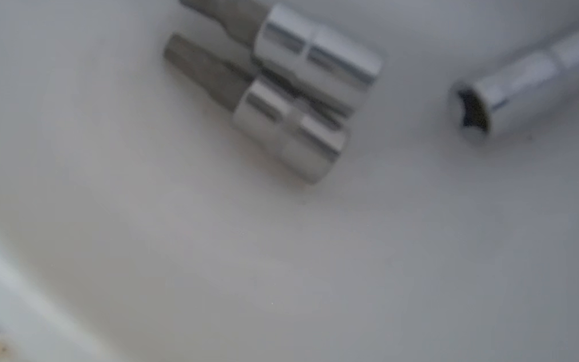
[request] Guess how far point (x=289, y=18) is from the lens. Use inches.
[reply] 2.9 inches.
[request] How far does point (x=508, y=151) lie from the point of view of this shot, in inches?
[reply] 3.7 inches.
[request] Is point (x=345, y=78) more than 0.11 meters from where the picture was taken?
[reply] No.
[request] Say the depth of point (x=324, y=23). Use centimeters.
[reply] 7.7 centimeters.
